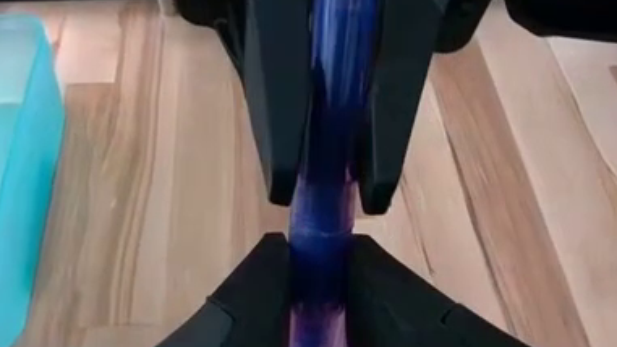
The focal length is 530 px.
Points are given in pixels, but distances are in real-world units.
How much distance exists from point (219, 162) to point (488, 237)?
16.6 cm

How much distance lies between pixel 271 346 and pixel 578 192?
1.042ft

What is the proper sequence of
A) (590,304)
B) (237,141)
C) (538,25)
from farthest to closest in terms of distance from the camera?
1. (237,141)
2. (590,304)
3. (538,25)

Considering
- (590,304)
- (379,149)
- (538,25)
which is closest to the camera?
(379,149)

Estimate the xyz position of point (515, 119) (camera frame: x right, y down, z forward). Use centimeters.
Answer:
(13.8, -3.6, 36.0)

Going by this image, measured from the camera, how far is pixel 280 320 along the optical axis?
0.230ft

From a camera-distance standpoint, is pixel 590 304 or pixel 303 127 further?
pixel 590 304

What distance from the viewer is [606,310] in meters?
0.290

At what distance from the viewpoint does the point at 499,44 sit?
398 mm

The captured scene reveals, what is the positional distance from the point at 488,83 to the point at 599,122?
0.076 meters

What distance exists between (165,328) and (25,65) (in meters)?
0.188

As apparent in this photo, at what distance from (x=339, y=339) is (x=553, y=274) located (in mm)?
238

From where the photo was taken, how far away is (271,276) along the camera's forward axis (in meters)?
0.083

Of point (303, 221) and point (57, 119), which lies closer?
point (303, 221)

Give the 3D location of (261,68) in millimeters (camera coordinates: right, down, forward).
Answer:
(-8, -18, 89)

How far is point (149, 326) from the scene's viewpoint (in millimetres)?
267

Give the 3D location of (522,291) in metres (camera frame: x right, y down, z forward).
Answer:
(0.116, 0.064, 0.293)

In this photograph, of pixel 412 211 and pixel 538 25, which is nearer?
pixel 538 25

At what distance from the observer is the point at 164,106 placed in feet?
1.136

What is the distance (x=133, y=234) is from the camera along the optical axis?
0.966 feet

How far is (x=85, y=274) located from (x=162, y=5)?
0.217 m

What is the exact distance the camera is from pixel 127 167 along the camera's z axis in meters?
0.319

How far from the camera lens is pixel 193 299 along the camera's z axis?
277 mm
